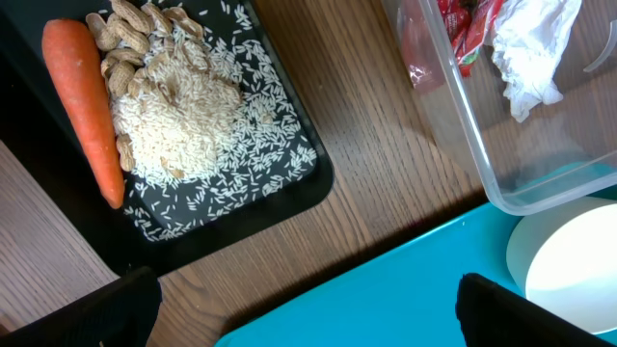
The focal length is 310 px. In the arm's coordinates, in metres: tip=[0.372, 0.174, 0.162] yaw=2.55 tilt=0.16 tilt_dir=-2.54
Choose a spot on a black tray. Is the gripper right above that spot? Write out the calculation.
Black tray: pixel (37, 134)
Spot straight below the gripper: (296, 154)
Gap right in the image: about -0.189 m
Gap up in the image: about 0.018 m
Image right, in the arm's axes = (cos(yaw), sin(yaw)) = (cos(2.55), sin(2.55)) = (-0.830, 0.558)
Image up, in the arm's axes = (-sin(yaw), cos(yaw)) = (-0.558, -0.830)
Move = gap right * image right + gap up * image up = -0.189 * (-0.830, 0.558) + 0.018 * (-0.558, -0.830) = (0.147, -0.120) m
New position = tip + move = (0.372, 0.174) + (0.147, -0.120) = (0.519, 0.054) m
Length of the move = sqrt(0.147^2 + (-0.120)^2) = 0.190 m
Lined up (within 0.02 m)? 0.190 >= 0.02, so no
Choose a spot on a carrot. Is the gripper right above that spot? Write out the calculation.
Carrot: pixel (71, 57)
Spot straight below the gripper: (296, 154)
Gap right in the image: about -0.145 m
Gap up in the image: about 0.070 m
Image right, in the arm's axes = (cos(yaw), sin(yaw)) = (cos(2.55), sin(2.55)) = (-0.830, 0.558)
Image up, in the arm's axes = (-sin(yaw), cos(yaw)) = (-0.558, -0.830)
Move = gap right * image right + gap up * image up = -0.145 * (-0.830, 0.558) + 0.070 * (-0.558, -0.830) = (0.081, -0.139) m
New position = tip + move = (0.372, 0.174) + (0.081, -0.139) = (0.453, 0.035) m
Length of the move = sqrt(0.081^2 + (-0.139)^2) = 0.161 m
Lined up (within 0.02 m)? 0.161 >= 0.02, so no
